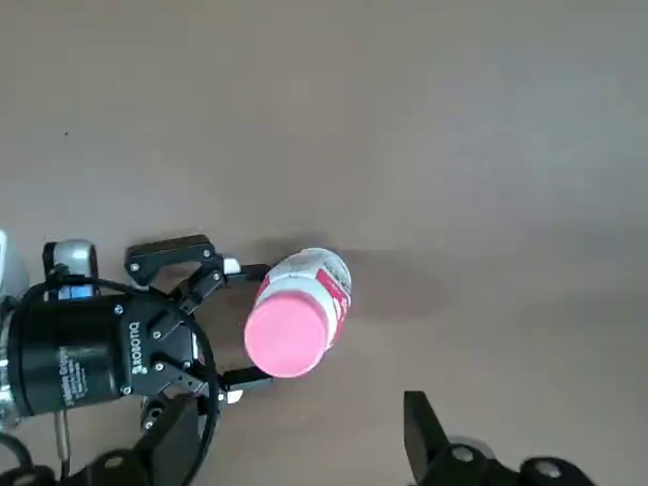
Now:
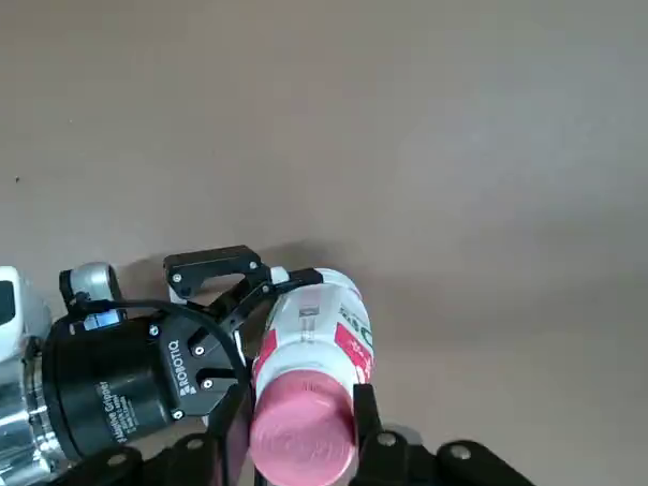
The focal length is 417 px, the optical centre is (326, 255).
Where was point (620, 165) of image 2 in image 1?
[601, 166]
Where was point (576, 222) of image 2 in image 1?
[556, 214]
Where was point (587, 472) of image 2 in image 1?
[541, 432]
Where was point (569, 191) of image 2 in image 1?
[553, 185]
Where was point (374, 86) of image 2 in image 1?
[389, 76]
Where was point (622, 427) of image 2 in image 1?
[576, 396]
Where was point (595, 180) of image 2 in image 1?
[578, 178]
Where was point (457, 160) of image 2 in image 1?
[456, 149]
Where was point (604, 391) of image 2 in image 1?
[564, 364]
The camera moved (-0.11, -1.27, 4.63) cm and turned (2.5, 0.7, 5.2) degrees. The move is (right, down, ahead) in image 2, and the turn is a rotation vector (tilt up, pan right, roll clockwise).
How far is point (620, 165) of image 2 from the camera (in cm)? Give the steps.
Same point in image 1: (601, 166)
Lens distortion: small
Without the rotation = (601, 166) rotated by (-2.5, -0.7, -5.2) degrees = (583, 162)
Parallax in x = 583 - 620 = -37 px
Pixels from centre = 583 - 326 = 257 px
Depth = (focal length * move right - pixels from centre * move ahead) / parallax = (417 * (-0.11) - 257 * 4.63) / (-37) = (-45.87 - 1189.91) / (-37) = -1235.78 / (-37) = 33.4 cm
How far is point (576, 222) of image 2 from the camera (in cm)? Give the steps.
Same point in image 1: (556, 214)
Lens distortion: small
Without the rotation = (556, 214) rotated by (-2.5, -0.7, -5.2) degrees = (545, 212)
Parallax in x = 545 - 576 = -31 px
Pixels from centre = 545 - 326 = 219 px
Depth = (focal length * move right - pixels from centre * move ahead) / parallax = (417 * (-0.11) - 219 * 4.63) / (-31) = (-45.87 - 1013.97) / (-31) = -1059.84 / (-31) = 34.2 cm
